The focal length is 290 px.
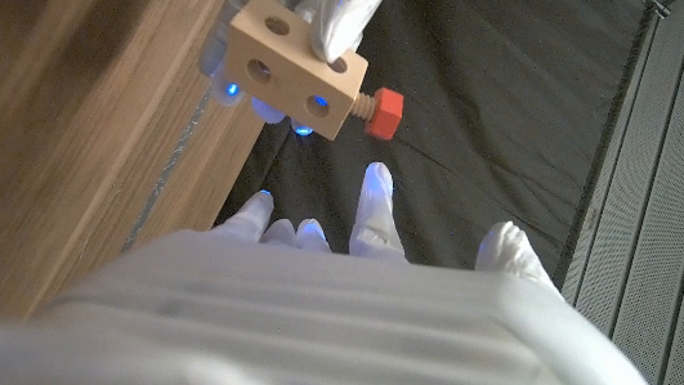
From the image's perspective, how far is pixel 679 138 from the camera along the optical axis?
51.83 inches

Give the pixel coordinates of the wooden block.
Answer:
[294,70]

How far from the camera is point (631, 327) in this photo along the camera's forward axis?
1139 mm

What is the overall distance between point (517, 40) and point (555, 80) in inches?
5.75

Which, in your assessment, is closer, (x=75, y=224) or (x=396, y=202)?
(x=75, y=224)

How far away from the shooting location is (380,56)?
0.709 meters

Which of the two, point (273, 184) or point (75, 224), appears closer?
point (75, 224)

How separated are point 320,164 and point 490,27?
0.564 m

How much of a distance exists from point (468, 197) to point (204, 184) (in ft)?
1.907

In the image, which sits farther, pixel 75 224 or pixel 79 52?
pixel 75 224

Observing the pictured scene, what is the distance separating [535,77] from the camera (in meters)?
0.766

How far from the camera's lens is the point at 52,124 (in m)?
0.204

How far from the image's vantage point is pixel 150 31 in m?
0.250

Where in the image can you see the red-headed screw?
(378, 112)

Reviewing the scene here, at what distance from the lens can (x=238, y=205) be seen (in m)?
0.614

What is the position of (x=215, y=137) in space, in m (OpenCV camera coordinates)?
(-0.192, -0.077, 0.446)

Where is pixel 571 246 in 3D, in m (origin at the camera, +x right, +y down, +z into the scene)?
(0.595, 0.130, 0.725)

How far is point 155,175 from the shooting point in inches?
13.35

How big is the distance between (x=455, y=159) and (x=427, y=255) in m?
0.232
